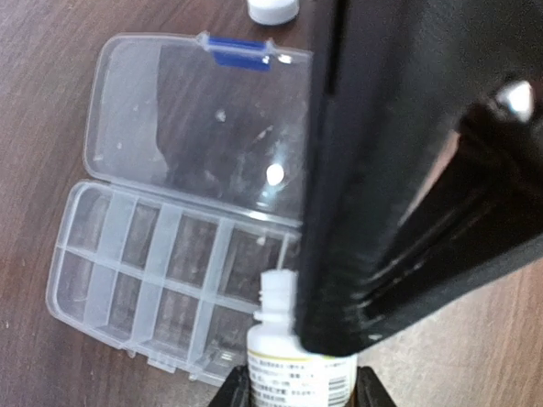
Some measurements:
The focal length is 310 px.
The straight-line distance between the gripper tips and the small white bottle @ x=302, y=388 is 25 mm.
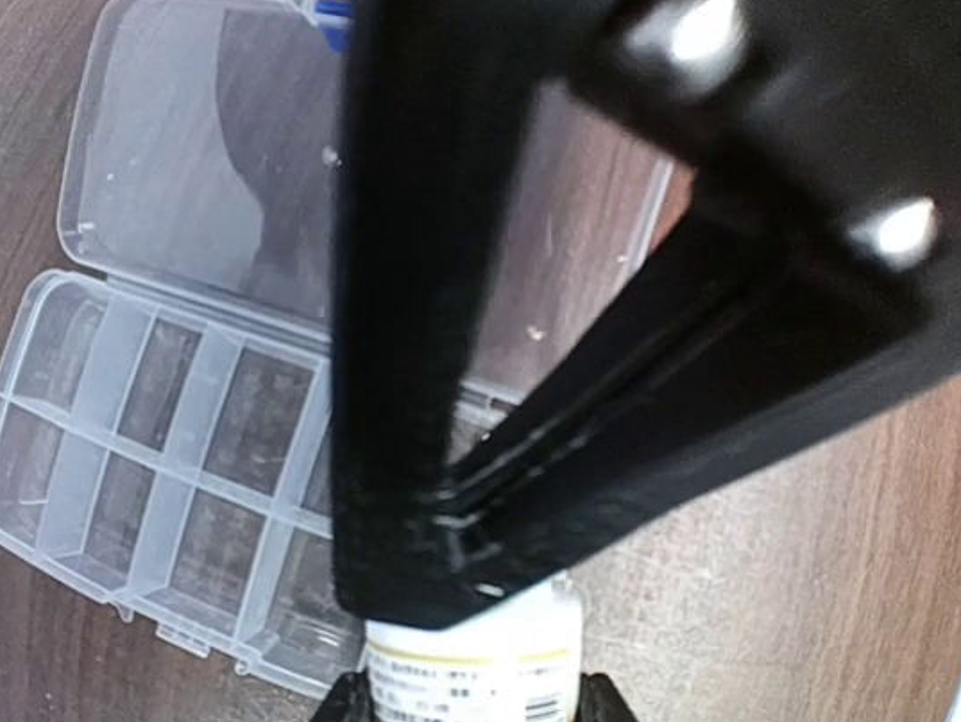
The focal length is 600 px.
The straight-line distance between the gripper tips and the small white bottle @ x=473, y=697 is 25 mm.
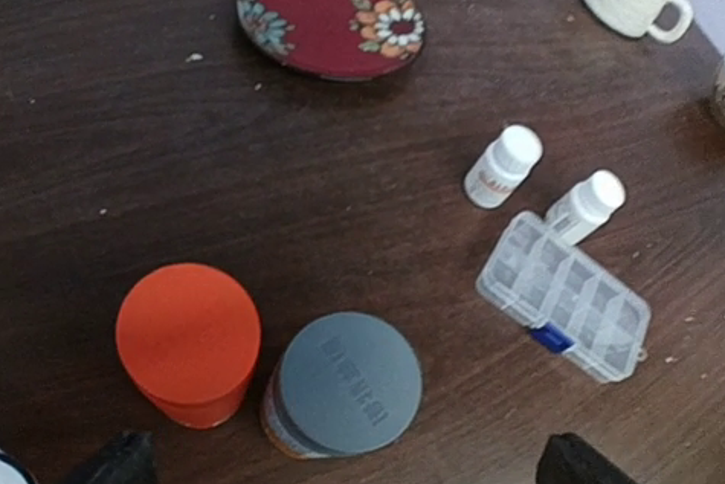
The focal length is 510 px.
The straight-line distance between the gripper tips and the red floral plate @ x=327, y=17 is 379 mm.
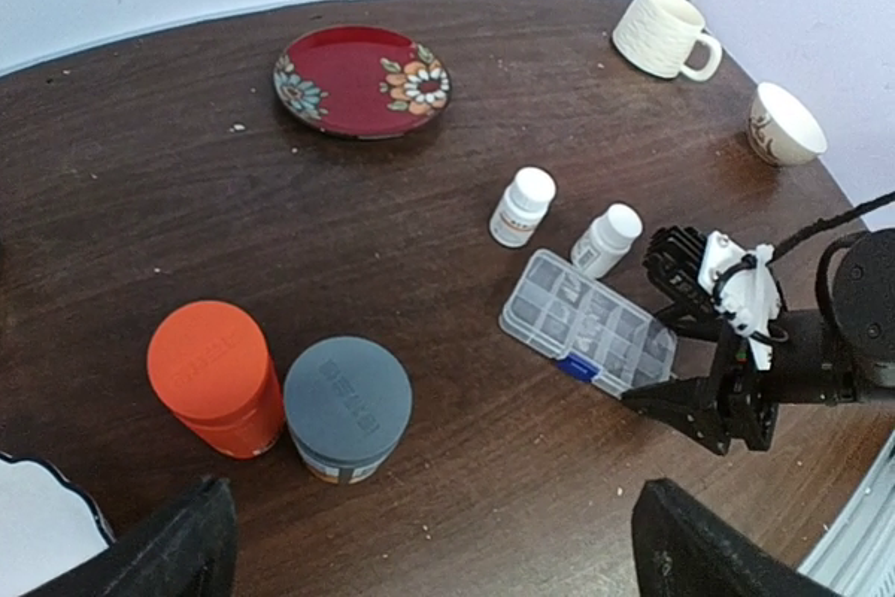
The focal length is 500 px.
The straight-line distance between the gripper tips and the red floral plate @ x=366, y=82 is 403 mm.
